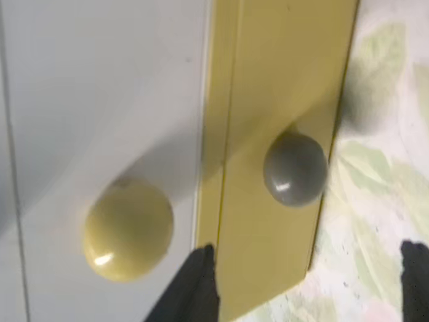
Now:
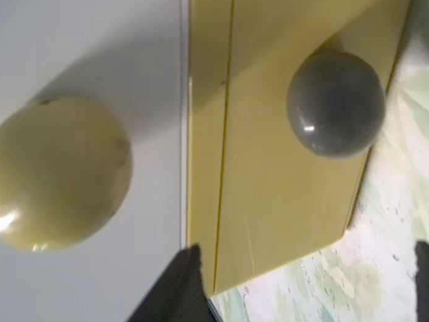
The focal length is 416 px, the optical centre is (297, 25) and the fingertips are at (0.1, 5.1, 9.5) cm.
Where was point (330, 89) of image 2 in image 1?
[291, 158]
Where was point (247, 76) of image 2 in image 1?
[236, 157]
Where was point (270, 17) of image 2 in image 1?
[251, 117]
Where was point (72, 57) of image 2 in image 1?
[135, 155]
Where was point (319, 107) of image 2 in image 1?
[284, 171]
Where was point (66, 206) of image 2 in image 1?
[141, 249]
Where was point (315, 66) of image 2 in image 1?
[280, 145]
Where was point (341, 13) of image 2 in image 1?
[296, 109]
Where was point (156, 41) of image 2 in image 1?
[183, 140]
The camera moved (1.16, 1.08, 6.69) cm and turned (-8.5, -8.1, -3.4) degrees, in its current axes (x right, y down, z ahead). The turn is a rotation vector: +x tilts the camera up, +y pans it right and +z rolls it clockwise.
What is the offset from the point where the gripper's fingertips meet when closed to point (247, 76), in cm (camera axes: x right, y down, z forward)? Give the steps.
In image 1: (236, 157)
Lens distortion: small
Corrected for the turn = (236, 157) rotated by (8.5, 8.1, 3.4) degrees = (291, 89)
Parallax in x = 291 - 247 = 44 px
Pixels from centre = 291 - 297 = -6 px
Depth = (focal length * move right - pixels from centre * move ahead) / parallax = (416 * 1.16 - (-6) * 6.69) / 44 = (482.56 - (-40.14)) / 44 = 522.7 / 44 = 11.9 cm
Right of the camera = (x - centre x) * depth / focal length = (247 - 297) * 11.9 / 416 = -1.4 cm
Down from the camera = (y - centre y) * depth / focal length = (76 - 25) * 11.9 / 416 = 1.5 cm
From the fingertips = (right, down, depth) - fingertips = (-1.4, 1.5, 11.9) - (0.1, 5.1, 9.5) = (-1.5, -3.6, 2.4) cm
Would the fingertips close on that exact spot? no
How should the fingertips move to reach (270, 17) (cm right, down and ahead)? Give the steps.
In image 1: (251, 117)
Lens distortion: small
Corrected for the turn = (251, 117) rotated by (8.5, 8.1, 3.4) degrees = (307, 52)
Parallax in x = 307 - 270 = 37 px
Pixels from centre = 307 - 297 = 10 px
Depth = (focal length * move right - pixels from centre * move ahead) / parallax = (416 * 1.16 - 10 * 6.69) / 37 = (482.56 - 66.9) / 37 = 415.66 / 37 = 11.2 cm
Right of the camera = (x - centre x) * depth / focal length = (270 - 297) * 11.2 / 416 = -0.7 cm
Down from the camera = (y - centre y) * depth / focal length = (17 - 25) * 11.2 / 416 = -0.2 cm
From the fingertips = (right, down, depth) - fingertips = (-0.7, -0.2, 11.2) - (0.1, 5.1, 9.5) = (-0.8, -5.3, 1.7) cm
Would the fingertips close on that exact spot? no
